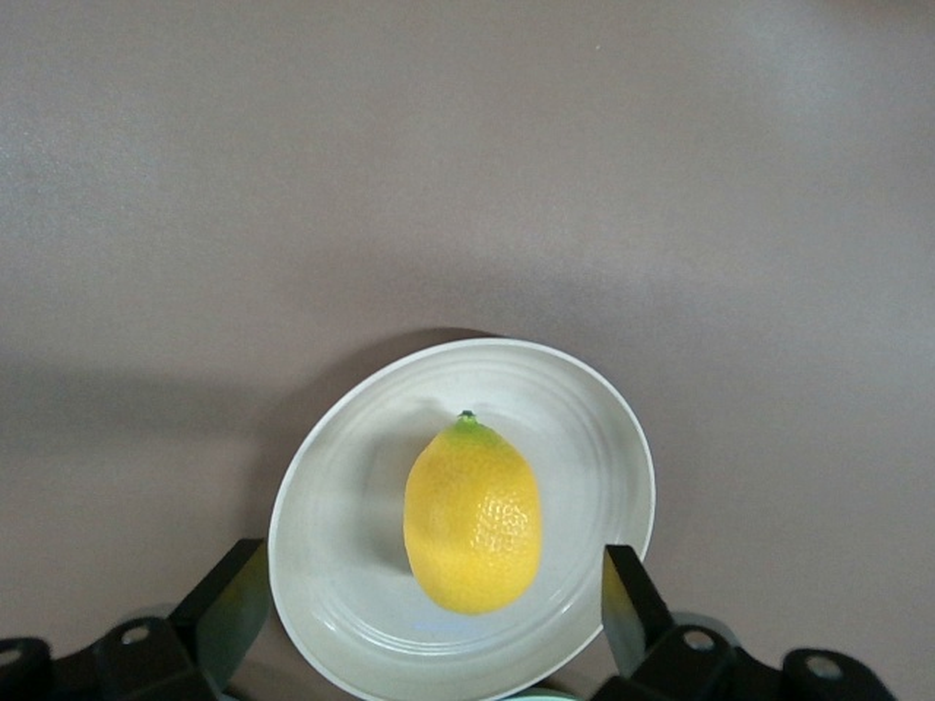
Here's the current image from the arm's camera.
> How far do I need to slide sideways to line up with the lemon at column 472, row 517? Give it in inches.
Right: 0.4 inches
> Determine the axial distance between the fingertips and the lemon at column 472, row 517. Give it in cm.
Roughly 6.8 centimeters
